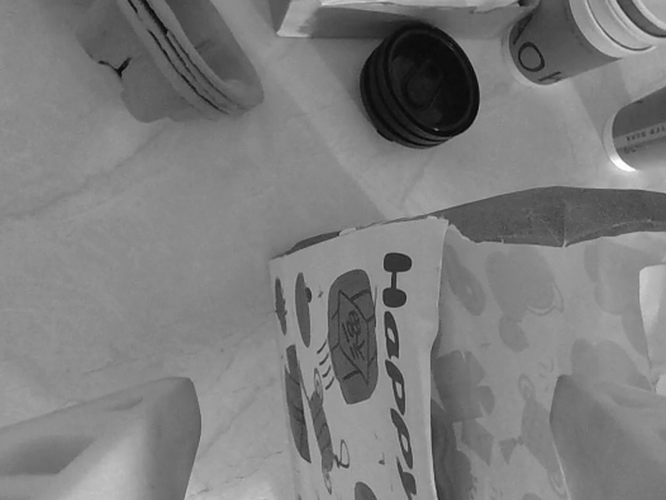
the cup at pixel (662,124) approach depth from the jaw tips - 341 mm
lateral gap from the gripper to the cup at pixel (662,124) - 248 mm to the right
